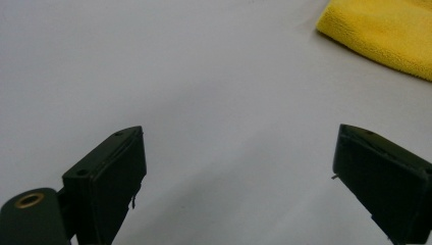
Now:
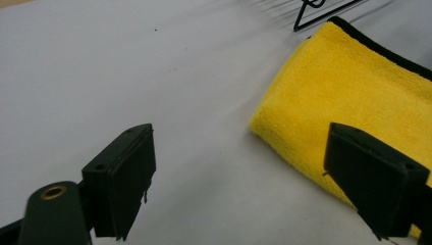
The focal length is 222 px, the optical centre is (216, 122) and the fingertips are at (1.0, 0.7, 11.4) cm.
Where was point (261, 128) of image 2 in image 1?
[328, 24]
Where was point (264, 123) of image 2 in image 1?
[331, 20]
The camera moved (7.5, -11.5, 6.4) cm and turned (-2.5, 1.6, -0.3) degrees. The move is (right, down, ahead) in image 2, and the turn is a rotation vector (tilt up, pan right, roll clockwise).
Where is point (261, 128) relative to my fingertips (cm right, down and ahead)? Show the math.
In image 1: (328, 24)
Lens distortion: small
Corrected for the turn = (328, 24) rotated by (2.5, -1.6, 0.3) degrees = (323, 14)
Shift in y = 14 - 128 = -114 px
Pixels from centre = 14 - 122 = -108 px
Depth = (focal length × move down - pixels from centre × move ahead) / shift = (222 × (-11.5) - (-108) × 6.4) / (-114) = (-2553 - (-691.2)) / (-114) = -1861.8 / (-114) = 16.3 cm
Right of the camera = (x - centre x) × depth / focal length = (261 - 216) × 16.3 / 222 = 3.3 cm
Down from the camera = (y - centre y) × depth / focal length = (128 - 122) × 16.3 / 222 = 0.4 cm
From the fingertips = (right, down, depth) - fingertips = (3.3, 0.4, 16.3) - (1.0, 0.7, 11.4) = (2.3, -0.3, 4.9) cm
Would the fingertips close on that exact spot? no
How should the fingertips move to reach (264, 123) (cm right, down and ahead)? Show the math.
In image 1: (331, 20)
Lens distortion: small
Corrected for the turn = (331, 20) rotated by (2.5, -1.6, 0.3) degrees = (326, 10)
Shift in y = 10 - 123 = -113 px
Pixels from centre = 10 - 122 = -112 px
Depth = (focal length × move down - pixels from centre × move ahead) / shift = (222 × (-11.5) - (-112) × 6.4) / (-113) = (-2553 - (-716.8)) / (-113) = -1836.2 / (-113) = 16.2 cm
Right of the camera = (x - centre x) × depth / focal length = (264 - 216) × 16.2 / 222 = 3.5 cm
Down from the camera = (y - centre y) × depth / focal length = (123 - 122) × 16.2 / 222 = 0.1 cm
From the fingertips = (right, down, depth) - fingertips = (3.5, 0.1, 16.2) - (1.0, 0.7, 11.4) = (2.5, -0.6, 4.8) cm
Would the fingertips close on that exact spot? no
